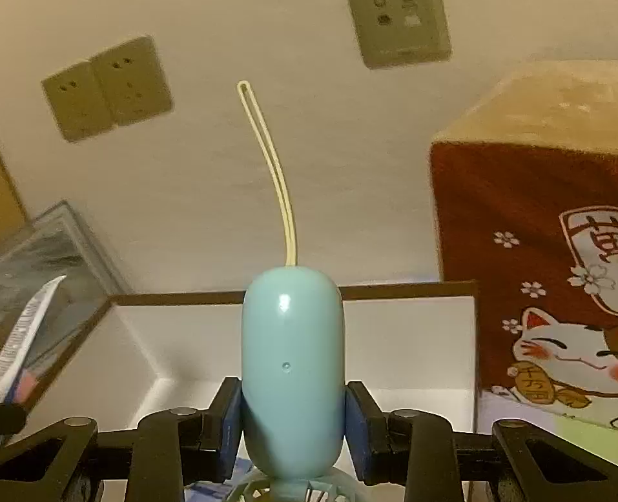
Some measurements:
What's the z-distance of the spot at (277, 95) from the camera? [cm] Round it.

The spot at (277, 95) is at a depth of 48cm.

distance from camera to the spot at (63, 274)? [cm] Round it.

The camera sees the spot at (63, 274) at a depth of 57cm.

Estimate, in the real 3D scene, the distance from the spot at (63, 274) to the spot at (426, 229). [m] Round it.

Going straight from the spot at (63, 274) to the spot at (426, 229) covers 0.45m.

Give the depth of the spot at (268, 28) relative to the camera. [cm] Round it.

Relative to the camera, the spot at (268, 28) sits at a depth of 44cm.

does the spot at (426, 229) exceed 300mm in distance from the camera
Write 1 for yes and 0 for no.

1

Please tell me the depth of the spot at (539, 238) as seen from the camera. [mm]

From where the picture was taken, the spot at (539, 238) is about 283mm away.

